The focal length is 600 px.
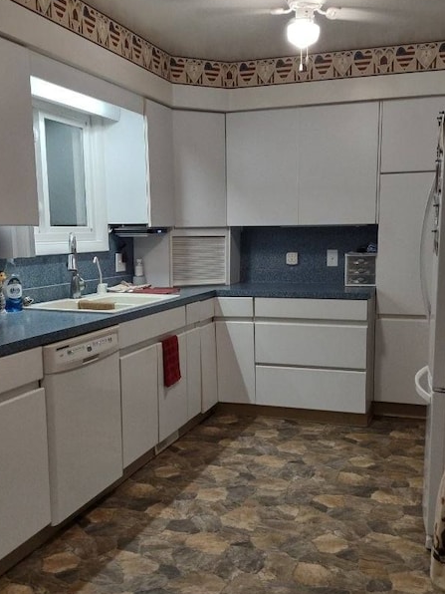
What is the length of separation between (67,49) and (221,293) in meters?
1.80

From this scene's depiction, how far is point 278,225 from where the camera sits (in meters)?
4.33

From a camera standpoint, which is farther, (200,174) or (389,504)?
(200,174)

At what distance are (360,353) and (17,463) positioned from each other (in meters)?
2.36

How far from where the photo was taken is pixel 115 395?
9.59 ft

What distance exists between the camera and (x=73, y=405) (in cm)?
256

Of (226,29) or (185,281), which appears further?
(185,281)

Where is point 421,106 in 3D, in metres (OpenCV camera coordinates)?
(1.28, -1.22, 3.91)

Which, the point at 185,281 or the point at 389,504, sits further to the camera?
the point at 185,281

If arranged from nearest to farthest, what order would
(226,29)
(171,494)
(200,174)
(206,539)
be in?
1. (206,539)
2. (171,494)
3. (226,29)
4. (200,174)

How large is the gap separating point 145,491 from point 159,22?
2.58m

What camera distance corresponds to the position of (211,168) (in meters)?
4.37

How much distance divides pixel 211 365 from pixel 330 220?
1.30m

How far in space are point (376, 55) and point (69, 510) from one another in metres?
3.31

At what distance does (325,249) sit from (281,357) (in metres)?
0.95

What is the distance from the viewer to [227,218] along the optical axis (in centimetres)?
442

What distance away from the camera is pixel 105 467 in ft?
9.26

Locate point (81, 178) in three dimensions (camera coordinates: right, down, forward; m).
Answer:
(-0.91, -0.75, 3.94)

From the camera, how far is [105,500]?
9.63 ft

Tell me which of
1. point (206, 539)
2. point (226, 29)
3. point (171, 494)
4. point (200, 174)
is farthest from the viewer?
point (200, 174)

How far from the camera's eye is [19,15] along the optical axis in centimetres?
269

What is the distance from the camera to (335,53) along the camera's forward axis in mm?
4062

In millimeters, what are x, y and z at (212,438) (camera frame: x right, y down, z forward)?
(-64, 907, 3819)
